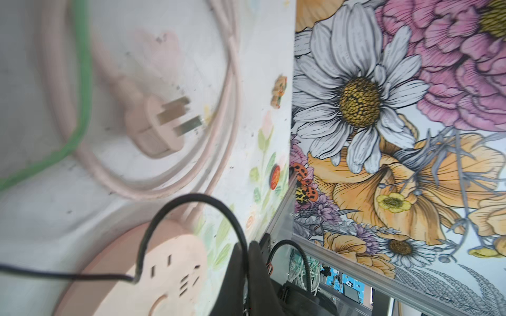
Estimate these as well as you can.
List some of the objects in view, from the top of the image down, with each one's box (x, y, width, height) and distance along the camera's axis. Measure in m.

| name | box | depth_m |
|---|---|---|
| green cable | [0, 0, 92, 191] | 0.092 |
| floral print panel | [290, 0, 216, 316] | 0.379 |
| pink power cord | [41, 0, 201, 201] | 0.080 |
| pink round power strip | [54, 220, 153, 96] | 0.136 |

